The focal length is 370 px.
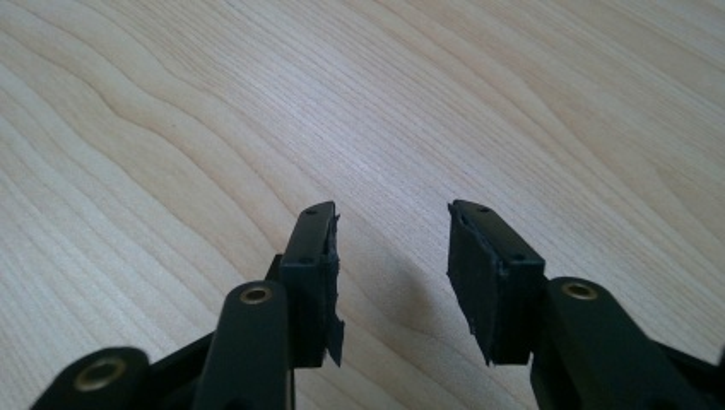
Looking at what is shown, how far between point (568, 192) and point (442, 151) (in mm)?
51

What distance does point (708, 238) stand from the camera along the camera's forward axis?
5.39 inches

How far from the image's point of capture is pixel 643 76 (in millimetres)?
164

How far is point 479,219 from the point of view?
86 mm

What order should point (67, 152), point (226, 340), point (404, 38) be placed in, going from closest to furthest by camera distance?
1. point (226, 340)
2. point (67, 152)
3. point (404, 38)

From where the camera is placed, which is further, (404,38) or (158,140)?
(404,38)

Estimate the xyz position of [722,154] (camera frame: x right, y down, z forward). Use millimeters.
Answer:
(146, -20, 150)

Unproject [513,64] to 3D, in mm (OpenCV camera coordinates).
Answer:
(67, -62, 164)

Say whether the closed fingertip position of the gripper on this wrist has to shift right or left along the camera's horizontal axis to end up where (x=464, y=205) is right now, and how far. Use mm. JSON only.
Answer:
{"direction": "right", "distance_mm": 17}

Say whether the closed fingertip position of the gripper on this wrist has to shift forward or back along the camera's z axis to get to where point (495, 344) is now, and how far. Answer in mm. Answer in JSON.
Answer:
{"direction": "back", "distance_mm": 38}

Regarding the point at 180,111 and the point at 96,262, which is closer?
the point at 96,262

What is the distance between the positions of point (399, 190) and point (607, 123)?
94 millimetres

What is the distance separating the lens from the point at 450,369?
0.12m

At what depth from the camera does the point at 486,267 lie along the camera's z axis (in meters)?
0.08

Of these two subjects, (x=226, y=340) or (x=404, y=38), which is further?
(x=404, y=38)

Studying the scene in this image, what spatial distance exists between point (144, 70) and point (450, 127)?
0.13 metres

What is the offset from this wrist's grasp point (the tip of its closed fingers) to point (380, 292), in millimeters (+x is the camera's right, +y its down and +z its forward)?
(-3, 23, 14)

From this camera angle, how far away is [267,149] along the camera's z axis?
5.70 inches

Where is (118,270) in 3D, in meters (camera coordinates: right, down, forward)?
(-0.083, 0.023, 0.126)

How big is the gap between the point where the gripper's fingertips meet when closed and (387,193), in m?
0.03

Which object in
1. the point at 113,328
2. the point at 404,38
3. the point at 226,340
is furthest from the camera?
the point at 404,38

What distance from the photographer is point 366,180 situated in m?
0.14

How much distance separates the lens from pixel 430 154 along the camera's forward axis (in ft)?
0.48

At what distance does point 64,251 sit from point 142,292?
0.03 meters

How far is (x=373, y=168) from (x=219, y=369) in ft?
0.34

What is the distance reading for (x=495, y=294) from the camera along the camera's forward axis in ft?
0.24

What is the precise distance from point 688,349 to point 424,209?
0.10 m
